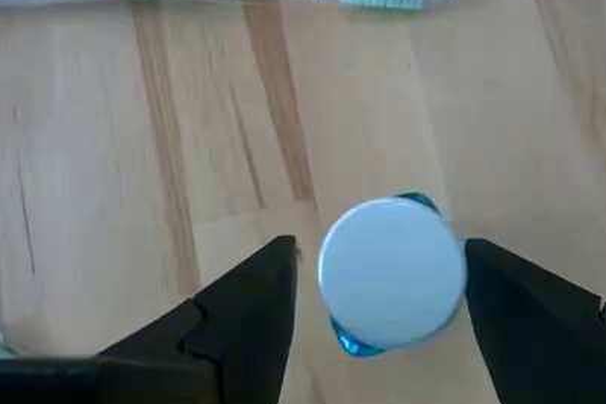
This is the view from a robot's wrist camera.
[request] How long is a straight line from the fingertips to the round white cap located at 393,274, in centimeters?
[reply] 3.6
